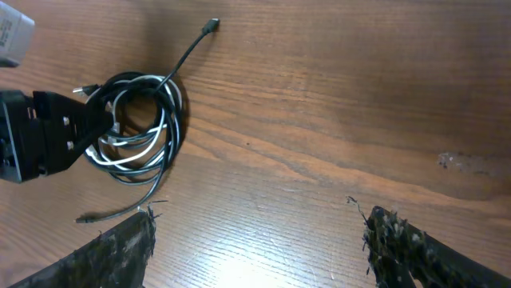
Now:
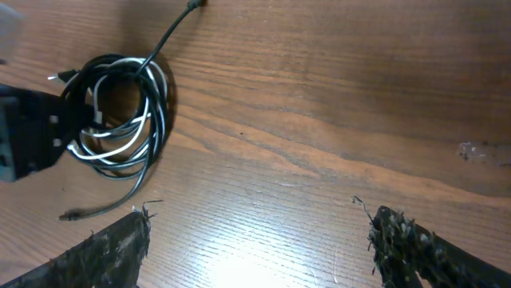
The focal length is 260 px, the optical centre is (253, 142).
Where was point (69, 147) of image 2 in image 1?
[88, 153]
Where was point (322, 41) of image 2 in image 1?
[319, 64]
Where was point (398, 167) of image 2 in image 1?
[387, 174]
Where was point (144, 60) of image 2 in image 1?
[163, 78]
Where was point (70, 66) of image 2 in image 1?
[92, 82]
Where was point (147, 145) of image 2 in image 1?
[162, 153]
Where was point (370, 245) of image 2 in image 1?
[365, 245]
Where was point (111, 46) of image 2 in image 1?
[131, 64]
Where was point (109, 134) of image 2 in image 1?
[126, 142]
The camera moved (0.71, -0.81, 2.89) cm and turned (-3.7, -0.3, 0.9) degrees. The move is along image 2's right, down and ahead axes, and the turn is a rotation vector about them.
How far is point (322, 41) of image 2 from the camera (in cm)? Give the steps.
Match in image 1: (319, 64)
Lens distortion: small
With the camera's turn undone = (319, 64) rotated by (3.7, 0.3, -0.9) degrees = (321, 44)
Parallax in y = 44 − 41 = 3 px, too small to triangulate
Estimated depth ≈ 23.7 cm
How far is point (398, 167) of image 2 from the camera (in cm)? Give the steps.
Match in image 1: (387, 174)
Lens distortion: small
With the camera's turn undone = (387, 174) rotated by (3.7, 0.3, -0.9) degrees = (388, 155)
Parallax in y = 155 − 167 = -12 px
Pixels from centre = 155 − 142 = 13 px
Depth = (focal length × move down − pixels from centre × move ahead) ÷ parallax = (260 × (-0.81) − 13 × 2.89) ÷ (-12) = (-210.6 − 37.57) ÷ (-12) = -248.17 ÷ (-12) = 20.7 cm
